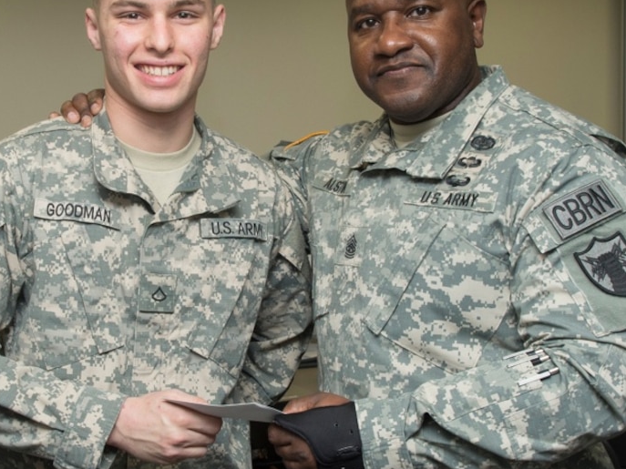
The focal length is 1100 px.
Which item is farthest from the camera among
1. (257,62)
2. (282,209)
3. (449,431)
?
(257,62)

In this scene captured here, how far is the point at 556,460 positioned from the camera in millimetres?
1501

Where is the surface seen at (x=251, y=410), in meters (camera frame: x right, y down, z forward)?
(-0.08, 0.23, 1.45)

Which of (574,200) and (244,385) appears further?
(244,385)

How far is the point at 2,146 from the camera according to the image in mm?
1738

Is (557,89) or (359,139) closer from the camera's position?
(359,139)

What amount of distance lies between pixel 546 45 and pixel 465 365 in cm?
329

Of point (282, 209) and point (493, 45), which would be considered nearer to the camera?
point (282, 209)

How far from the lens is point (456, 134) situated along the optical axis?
173cm

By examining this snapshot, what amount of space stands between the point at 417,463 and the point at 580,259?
360 millimetres

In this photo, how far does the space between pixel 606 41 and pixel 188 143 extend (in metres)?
3.35

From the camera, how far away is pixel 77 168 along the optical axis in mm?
1748

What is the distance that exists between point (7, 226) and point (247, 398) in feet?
1.75

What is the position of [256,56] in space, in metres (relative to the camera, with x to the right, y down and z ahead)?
(-0.21, -0.66, 4.09)

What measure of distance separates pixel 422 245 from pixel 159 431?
18.8 inches

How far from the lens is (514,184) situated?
5.28 ft

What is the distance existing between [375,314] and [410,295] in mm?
67

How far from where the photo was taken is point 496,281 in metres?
1.61

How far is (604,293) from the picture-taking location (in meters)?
1.50

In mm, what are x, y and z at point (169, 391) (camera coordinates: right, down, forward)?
(-207, 225, 1579)

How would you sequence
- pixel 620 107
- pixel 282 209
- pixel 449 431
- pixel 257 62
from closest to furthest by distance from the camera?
pixel 449 431, pixel 282 209, pixel 257 62, pixel 620 107

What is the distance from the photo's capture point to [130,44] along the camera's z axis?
1.71m

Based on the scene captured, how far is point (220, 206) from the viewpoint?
180cm
